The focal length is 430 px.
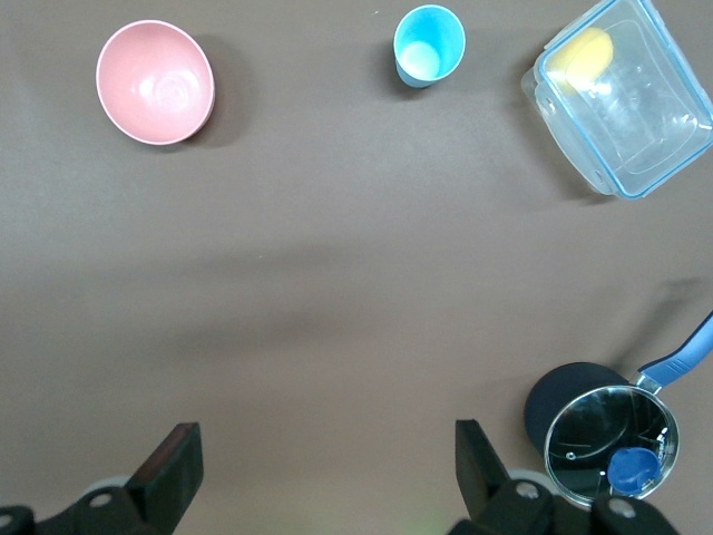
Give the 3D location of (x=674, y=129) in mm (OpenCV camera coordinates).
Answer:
(374, -165, 506)

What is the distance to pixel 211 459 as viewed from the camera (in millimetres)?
643

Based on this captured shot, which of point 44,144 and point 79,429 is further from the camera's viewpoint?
point 79,429

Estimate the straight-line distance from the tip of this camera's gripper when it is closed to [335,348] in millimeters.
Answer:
448

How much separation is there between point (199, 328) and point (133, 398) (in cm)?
15.2

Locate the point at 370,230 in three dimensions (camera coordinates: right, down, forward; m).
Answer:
(0.015, -0.052, 0.577)

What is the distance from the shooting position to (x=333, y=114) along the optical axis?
21.66 inches

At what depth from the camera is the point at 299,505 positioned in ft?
2.153

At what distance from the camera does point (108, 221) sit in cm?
57.7

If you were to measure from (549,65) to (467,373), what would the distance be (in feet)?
1.334

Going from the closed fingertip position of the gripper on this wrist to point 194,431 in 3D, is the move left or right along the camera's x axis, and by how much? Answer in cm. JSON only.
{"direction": "left", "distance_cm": 4.5}

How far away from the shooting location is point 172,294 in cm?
59.5

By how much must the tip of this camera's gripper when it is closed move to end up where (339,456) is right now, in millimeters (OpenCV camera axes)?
(-19, 219, 476)

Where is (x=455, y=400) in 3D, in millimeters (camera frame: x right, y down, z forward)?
(138, 190, 622)

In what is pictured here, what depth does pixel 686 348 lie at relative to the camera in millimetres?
515

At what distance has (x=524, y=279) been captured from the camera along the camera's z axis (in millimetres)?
588

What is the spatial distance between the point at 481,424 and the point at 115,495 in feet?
1.970

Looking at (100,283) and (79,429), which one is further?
(79,429)

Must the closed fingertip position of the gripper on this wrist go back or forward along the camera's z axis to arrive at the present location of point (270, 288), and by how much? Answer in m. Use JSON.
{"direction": "forward", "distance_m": 0.429}

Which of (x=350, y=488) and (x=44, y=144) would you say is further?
(x=350, y=488)

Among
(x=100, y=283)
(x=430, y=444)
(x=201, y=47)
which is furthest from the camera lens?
(x=430, y=444)

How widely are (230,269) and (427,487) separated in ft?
1.434

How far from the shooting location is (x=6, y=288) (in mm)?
594

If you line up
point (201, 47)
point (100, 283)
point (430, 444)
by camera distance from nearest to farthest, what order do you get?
point (201, 47) → point (100, 283) → point (430, 444)

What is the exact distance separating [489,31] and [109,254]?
0.576 m

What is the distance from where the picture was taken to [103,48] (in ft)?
1.762

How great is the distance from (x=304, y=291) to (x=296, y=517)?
360 millimetres
